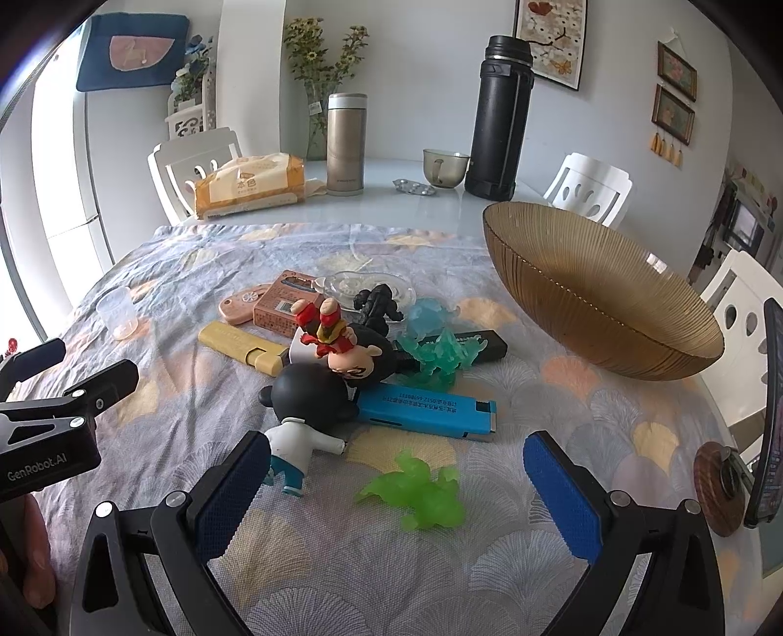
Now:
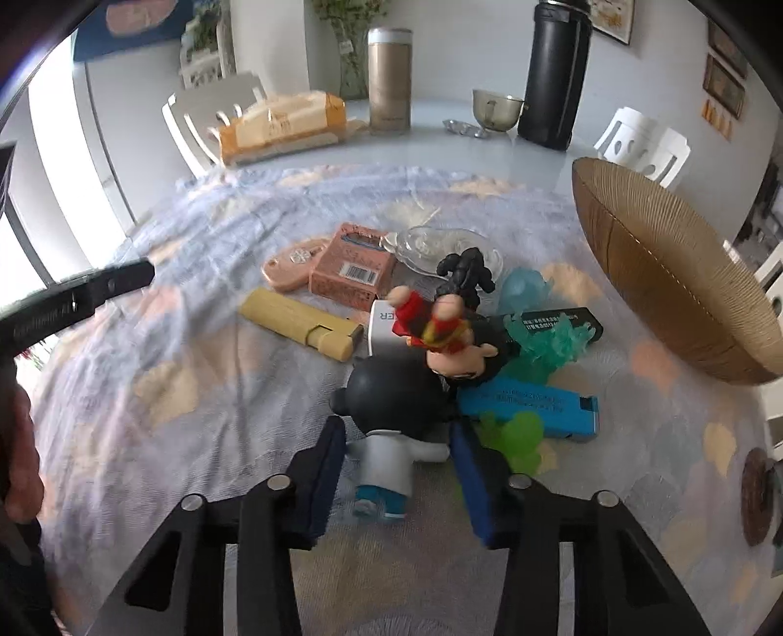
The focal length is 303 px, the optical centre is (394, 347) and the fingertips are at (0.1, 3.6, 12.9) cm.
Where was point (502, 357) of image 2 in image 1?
[391, 361]
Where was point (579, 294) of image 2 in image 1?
[490, 321]
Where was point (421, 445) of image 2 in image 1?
[321, 436]
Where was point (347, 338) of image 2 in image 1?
[276, 357]
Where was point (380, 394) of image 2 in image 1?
[294, 393]
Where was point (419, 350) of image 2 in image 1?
[324, 357]
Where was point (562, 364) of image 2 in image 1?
[454, 371]
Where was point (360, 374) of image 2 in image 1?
[280, 378]
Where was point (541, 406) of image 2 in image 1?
[435, 407]
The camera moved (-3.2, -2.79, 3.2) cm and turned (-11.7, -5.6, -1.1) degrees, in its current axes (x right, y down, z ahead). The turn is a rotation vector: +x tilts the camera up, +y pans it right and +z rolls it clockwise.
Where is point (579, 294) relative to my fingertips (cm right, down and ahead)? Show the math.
Same point in image 1: (490, 321)
Lens distortion: too large to triangulate
Estimated depth ~ 18.9 cm
Right of the camera ~ 13.5 cm
Down from the camera ~ -3.9 cm
From the fingertips = (right, down, depth) - fingertips = (13.5, -3.9, 18.9) - (0.1, 3.6, 12.9) = (13.4, -7.5, 6.0) cm
Would the fingertips close on that exact spot? no
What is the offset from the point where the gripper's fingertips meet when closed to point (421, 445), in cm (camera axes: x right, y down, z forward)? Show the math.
Same point in image 1: (321, 436)
Lens distortion: small
With the camera's turn undone = (321, 436) rotated by (11.7, 5.6, 1.1) degrees = (353, 370)
Disparity in y = 370 - 445 = -75 px
Pixels from centre = 370 - 347 = 23 px
Depth = (focal length * move down - pixels from centre * move ahead) / disparity = (303 * (-2.79) - 23 * 3.2) / (-75) = (-845.37 - 73.6) / (-75) = -918.97 / (-75) = 12.3 cm
Right of the camera ~ 1.1 cm
Down from the camera ~ 4.2 cm
From the fingertips = (right, down, depth) - fingertips = (1.1, 4.2, 12.3) - (0.1, 3.6, 12.9) = (1.0, 0.6, -0.6) cm
Would the fingertips close on that exact spot? yes
